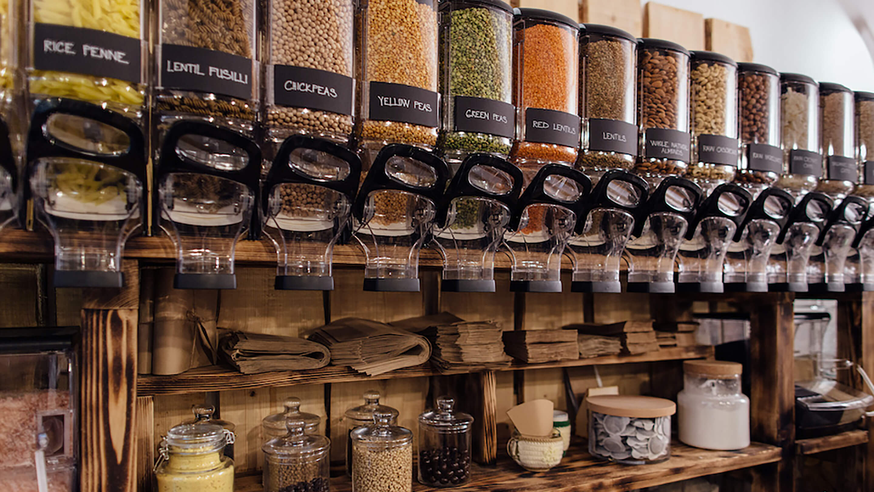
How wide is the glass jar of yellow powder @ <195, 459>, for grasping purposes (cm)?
11.4
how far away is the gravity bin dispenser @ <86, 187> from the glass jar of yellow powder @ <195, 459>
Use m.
0.482
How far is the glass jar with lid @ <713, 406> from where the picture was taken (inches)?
69.5
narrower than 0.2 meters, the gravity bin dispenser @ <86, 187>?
yep
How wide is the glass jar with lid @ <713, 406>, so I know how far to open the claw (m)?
0.168
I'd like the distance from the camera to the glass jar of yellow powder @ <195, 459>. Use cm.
122.9
